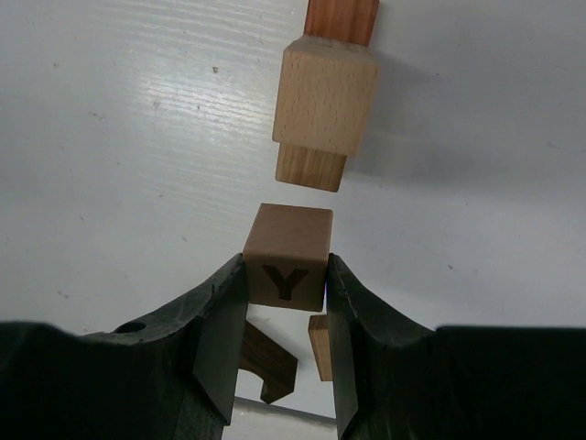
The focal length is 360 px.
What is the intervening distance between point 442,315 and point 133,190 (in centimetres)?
22.6

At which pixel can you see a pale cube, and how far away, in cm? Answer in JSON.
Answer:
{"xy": [328, 78], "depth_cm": 11.1}

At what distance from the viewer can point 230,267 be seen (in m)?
0.125

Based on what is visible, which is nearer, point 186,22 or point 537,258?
point 186,22

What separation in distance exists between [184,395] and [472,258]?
0.206 metres

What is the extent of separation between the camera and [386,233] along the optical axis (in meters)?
0.224

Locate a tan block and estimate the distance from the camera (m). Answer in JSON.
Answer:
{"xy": [311, 167], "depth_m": 0.160}

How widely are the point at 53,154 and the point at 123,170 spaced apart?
0.044 meters

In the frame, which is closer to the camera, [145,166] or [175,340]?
[175,340]

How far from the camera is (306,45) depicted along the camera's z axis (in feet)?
0.413

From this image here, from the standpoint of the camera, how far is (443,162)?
19.8 centimetres

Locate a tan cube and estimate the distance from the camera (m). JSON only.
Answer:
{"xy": [288, 240], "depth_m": 0.134}

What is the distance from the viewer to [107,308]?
0.286 m

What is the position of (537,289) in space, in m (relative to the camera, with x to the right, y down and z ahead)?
(0.156, 0.047, 0.235)

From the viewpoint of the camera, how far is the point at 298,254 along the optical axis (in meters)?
0.128

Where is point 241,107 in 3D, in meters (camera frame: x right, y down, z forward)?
(-0.032, -0.059, 0.194)

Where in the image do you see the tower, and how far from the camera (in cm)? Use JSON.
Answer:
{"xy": [322, 119], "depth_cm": 11.8}

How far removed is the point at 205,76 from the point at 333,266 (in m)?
0.125

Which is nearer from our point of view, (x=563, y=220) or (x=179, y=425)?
(x=179, y=425)

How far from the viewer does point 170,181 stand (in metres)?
0.221

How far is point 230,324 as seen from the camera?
0.108 m
